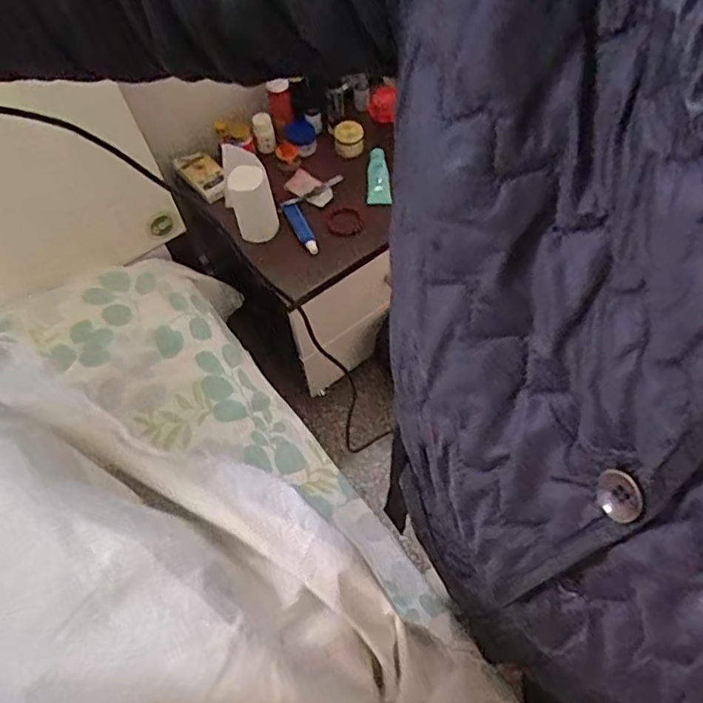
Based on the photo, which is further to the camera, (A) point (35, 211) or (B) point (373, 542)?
(A) point (35, 211)

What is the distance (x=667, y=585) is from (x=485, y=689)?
0.587 m

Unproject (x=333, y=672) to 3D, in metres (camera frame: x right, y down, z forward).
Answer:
(-0.011, 0.191, 0.349)

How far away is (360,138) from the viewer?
1.162 meters

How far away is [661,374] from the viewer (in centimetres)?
16.7

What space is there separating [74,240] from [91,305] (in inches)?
5.62

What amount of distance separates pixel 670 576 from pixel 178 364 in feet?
2.475

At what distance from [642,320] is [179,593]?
264mm

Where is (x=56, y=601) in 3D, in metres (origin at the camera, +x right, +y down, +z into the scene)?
(-0.132, 0.112, 0.262)

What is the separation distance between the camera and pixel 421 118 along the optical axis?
8.32 inches

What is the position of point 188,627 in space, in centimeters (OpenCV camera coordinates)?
(-8.3, 14.0, 29.7)

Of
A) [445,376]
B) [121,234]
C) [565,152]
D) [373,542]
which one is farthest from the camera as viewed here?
[121,234]

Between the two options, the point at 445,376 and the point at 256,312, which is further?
the point at 256,312

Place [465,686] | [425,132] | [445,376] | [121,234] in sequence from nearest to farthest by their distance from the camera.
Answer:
1. [425,132]
2. [445,376]
3. [465,686]
4. [121,234]

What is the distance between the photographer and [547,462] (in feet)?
0.704

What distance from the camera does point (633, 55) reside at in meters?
0.168

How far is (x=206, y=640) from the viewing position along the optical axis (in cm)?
29.6

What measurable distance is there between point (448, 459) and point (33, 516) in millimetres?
203

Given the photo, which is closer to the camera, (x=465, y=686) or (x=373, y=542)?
(x=465, y=686)

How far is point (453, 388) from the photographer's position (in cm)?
23.0

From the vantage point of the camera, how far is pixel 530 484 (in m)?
0.220

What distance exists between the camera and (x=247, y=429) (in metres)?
0.815

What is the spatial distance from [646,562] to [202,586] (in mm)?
232
